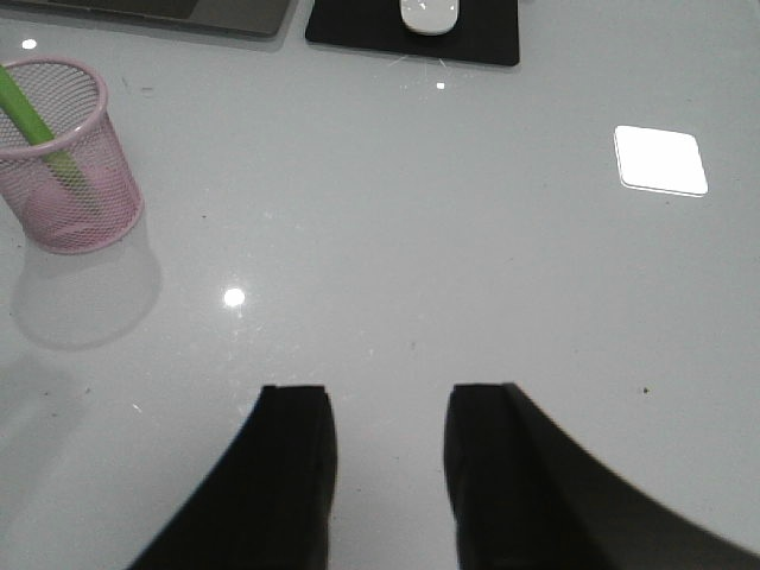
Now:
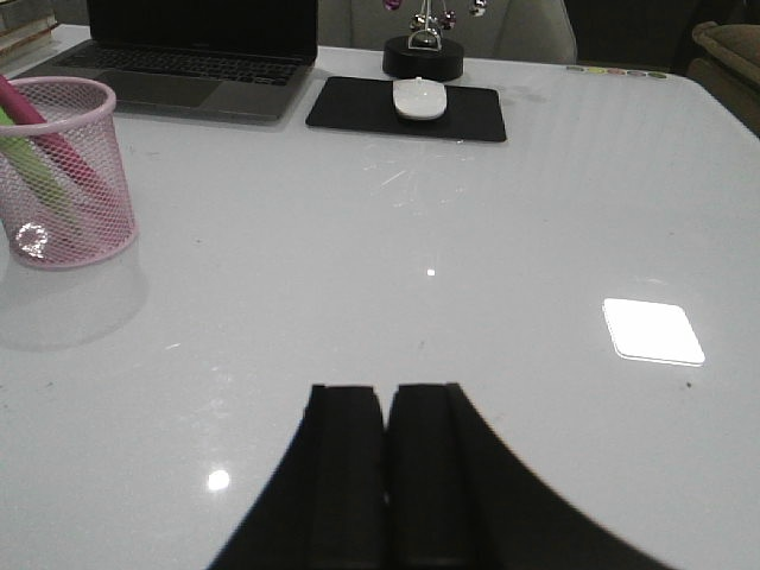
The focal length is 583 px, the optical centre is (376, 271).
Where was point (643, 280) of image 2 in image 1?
[630, 265]
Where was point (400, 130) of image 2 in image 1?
[408, 48]
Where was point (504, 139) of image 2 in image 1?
[518, 61]
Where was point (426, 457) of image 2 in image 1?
on the gripper
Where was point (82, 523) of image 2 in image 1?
[131, 528]
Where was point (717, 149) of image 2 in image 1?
[743, 76]
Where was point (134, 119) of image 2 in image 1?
[122, 33]
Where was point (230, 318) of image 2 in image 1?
[239, 314]
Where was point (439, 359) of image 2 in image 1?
[429, 361]
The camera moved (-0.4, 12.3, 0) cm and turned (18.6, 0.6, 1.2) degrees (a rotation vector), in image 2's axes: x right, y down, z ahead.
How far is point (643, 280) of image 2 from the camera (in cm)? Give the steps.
Match in image 1: (630, 265)
Lens distortion: small
With the camera's turn undone = (630, 265) rotated by (-18.6, -0.6, -1.2) degrees = (637, 454)
Disparity in y = 454 − 280 = 174 px
Pixels from centre = 454 − 271 = 183 px
Depth = (focal length × move down − pixels from centre × move ahead) / disparity = (583 × 12.3 − 183 × 0) / 174 = (7170.9 − 0) / 174 = 7170.9 / 174 = 41.2 cm
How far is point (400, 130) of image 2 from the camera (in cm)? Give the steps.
Match in image 1: (408, 48)
Lens distortion: small
With the camera's turn undone = (408, 48) rotated by (-18.6, -0.6, -1.2) degrees = (397, 247)
Disparity in y = 247 − 130 = 117 px
Pixels from centre = 247 − 271 = -24 px
Depth = (focal length × move down − pixels from centre × move ahead) / disparity = (583 × 12.3 − (-24) × 0) / 117 = (7170.9 − 0) / 117 = 7170.9 / 117 = 61.3 cm
